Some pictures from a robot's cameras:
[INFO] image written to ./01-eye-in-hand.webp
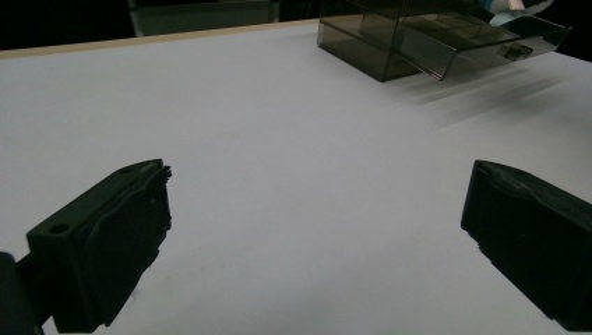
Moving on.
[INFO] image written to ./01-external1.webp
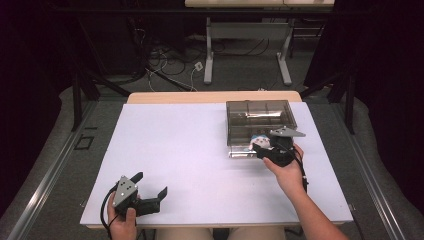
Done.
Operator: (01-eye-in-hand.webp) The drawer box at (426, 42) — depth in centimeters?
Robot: 29.7
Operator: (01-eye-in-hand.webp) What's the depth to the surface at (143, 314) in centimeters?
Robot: 14.1
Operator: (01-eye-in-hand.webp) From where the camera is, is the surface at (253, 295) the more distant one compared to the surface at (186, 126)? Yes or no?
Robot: No.
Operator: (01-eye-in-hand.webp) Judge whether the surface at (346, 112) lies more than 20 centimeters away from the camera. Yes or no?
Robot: Yes.
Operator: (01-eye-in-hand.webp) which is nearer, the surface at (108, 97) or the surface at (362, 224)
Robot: surface at (362, 224)
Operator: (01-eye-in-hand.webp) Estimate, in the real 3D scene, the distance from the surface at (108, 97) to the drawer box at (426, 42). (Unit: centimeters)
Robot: 31.4
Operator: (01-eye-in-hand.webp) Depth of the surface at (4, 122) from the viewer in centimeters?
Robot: 24.7
